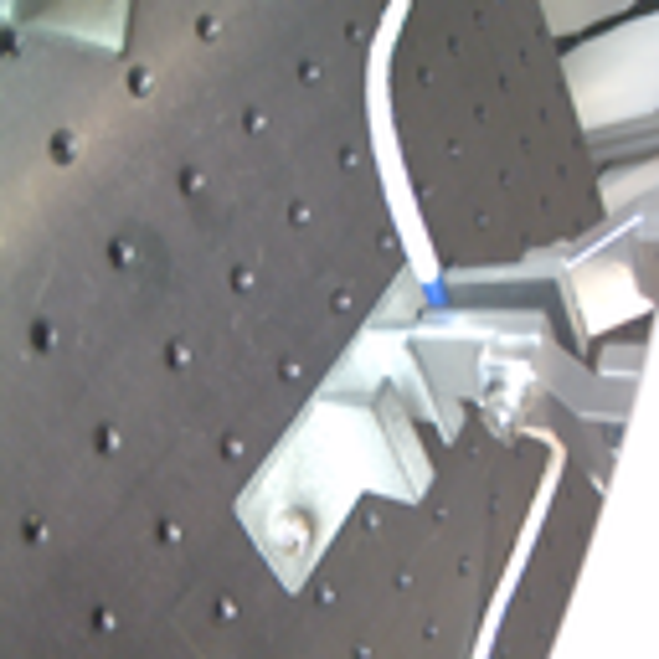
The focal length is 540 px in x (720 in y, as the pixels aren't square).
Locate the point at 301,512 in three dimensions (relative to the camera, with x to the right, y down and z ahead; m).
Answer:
(-0.007, 0.040, 0.153)

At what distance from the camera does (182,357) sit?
135 mm

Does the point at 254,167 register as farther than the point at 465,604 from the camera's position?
No

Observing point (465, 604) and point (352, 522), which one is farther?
point (465, 604)

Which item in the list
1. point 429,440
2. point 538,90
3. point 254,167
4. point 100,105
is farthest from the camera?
point 538,90

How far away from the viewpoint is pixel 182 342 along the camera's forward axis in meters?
0.135

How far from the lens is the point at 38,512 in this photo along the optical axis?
4.43 inches

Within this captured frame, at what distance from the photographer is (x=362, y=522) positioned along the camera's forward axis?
0.174 m

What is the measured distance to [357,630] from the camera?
0.169 metres

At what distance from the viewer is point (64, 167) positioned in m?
0.117

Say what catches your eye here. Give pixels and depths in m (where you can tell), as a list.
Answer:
- metal bracket fixture (347, 445): 0.157 m
- cable (399, 157)

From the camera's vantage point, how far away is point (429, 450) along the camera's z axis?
189 millimetres

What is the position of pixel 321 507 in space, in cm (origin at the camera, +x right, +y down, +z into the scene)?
(-0.1, 4.0, 15.7)

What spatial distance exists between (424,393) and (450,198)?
7.0 centimetres

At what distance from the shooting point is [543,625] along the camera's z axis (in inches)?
9.44

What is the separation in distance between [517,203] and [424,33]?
0.236 feet

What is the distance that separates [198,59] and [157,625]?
114mm

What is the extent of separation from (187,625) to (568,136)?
0.248 meters
